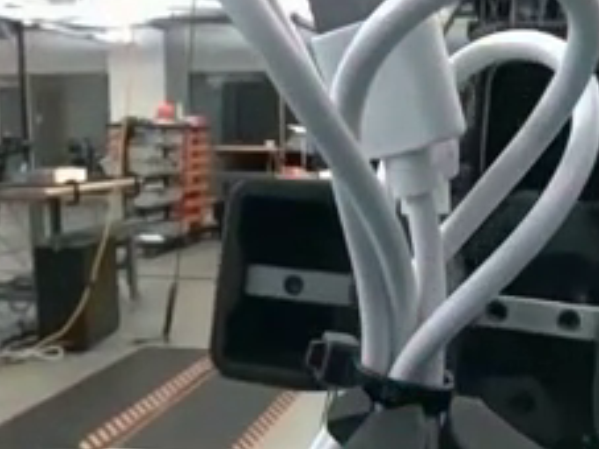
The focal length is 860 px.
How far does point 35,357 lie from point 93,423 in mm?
1096

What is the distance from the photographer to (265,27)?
0.103 meters

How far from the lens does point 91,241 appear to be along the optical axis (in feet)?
15.332

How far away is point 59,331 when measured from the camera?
14.969 ft

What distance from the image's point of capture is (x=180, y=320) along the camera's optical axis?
494.8 centimetres

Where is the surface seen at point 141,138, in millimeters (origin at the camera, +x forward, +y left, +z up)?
(5609, 1004, 541)

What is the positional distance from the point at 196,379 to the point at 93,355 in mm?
692

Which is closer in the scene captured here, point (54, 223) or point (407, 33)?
point (407, 33)

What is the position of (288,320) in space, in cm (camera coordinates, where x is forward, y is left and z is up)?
(25.4, 0.3, -2.9)

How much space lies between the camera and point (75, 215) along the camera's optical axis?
17.462 feet

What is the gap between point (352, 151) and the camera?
0.106m

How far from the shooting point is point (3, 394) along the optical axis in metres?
3.884

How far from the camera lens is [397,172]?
0.391 ft

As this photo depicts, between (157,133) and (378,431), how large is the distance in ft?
18.434

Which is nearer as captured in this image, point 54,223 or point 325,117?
point 325,117

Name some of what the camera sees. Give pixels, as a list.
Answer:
- black tie (376, 386)
